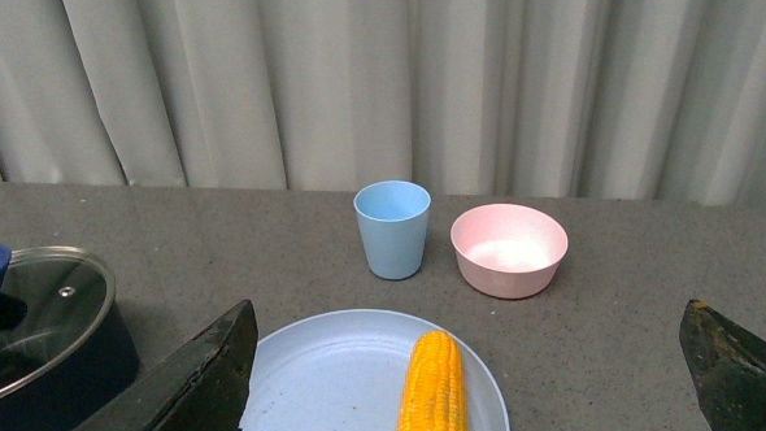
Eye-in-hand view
Which side should I shove the pot at <68, 353> from, right or left, so it slides out of the frame across the closer side edge?

right

Which side of the frame should the arm head for if it wants to touch the pot at <68, 353>: left or right?

left

